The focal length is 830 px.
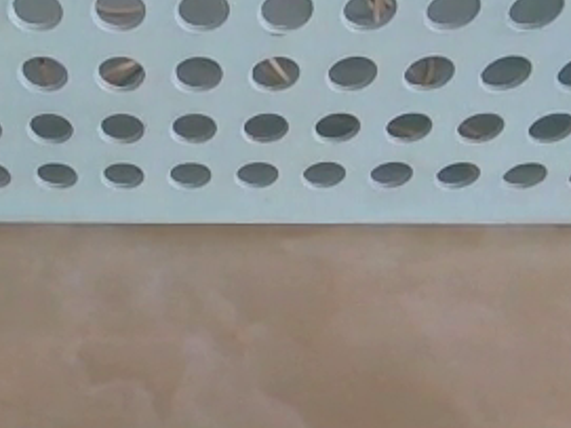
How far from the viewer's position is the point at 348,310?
19.5 centimetres

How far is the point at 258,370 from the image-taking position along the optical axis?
18.2 cm

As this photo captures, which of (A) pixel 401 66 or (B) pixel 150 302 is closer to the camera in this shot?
(A) pixel 401 66

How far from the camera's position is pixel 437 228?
21.4 cm

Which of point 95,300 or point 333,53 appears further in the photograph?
point 95,300

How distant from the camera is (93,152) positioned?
17.4cm

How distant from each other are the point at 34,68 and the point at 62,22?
0.77 inches

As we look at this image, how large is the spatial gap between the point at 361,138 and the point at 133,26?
5.7 cm

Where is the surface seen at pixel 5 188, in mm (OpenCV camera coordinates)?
(-63, -6, 180)

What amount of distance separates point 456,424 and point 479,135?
6.0 cm

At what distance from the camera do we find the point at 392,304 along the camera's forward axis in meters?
0.198

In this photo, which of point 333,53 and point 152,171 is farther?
point 152,171

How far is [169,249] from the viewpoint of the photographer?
199 millimetres

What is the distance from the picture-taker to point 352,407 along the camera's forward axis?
7.08 inches

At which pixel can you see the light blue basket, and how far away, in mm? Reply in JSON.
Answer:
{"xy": [91, 121], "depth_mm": 165}

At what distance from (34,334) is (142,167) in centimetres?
4.4

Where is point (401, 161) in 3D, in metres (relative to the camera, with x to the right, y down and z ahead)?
(0.024, -0.012, 0.187)

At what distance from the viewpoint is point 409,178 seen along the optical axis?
0.194 meters
